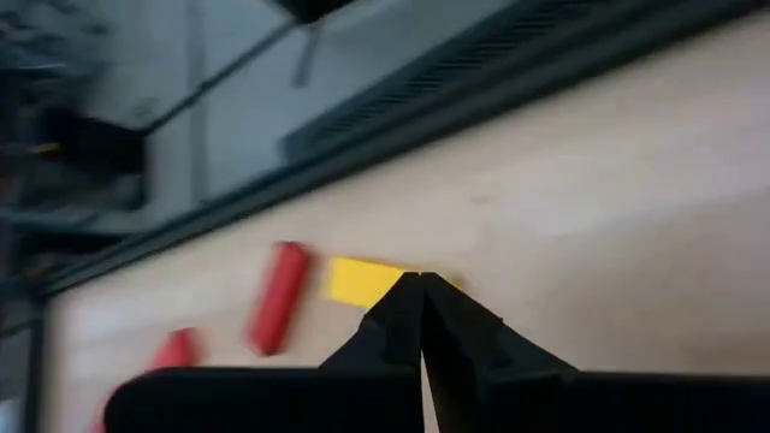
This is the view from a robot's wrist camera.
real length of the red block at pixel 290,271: 8.2 centimetres
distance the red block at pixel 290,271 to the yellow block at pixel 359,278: 5.9 centimetres
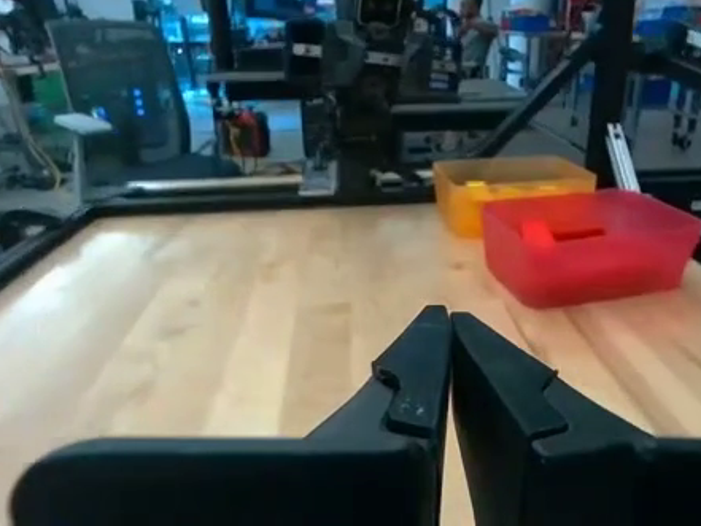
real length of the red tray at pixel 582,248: 19.7 centimetres
